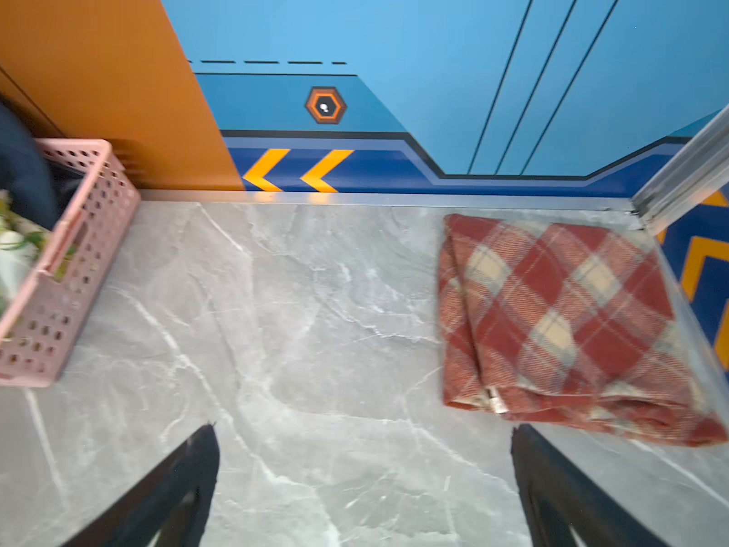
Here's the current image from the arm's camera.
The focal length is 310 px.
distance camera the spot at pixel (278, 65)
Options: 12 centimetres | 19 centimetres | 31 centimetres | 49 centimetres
31 centimetres
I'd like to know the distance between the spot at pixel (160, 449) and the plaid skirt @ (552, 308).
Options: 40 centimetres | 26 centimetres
40 centimetres
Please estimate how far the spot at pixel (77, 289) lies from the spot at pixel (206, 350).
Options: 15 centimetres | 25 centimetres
15 centimetres
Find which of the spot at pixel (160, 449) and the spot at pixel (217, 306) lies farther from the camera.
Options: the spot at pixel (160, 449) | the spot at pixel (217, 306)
the spot at pixel (217, 306)
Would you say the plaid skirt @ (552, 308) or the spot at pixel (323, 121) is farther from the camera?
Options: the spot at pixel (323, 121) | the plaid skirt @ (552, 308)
the spot at pixel (323, 121)
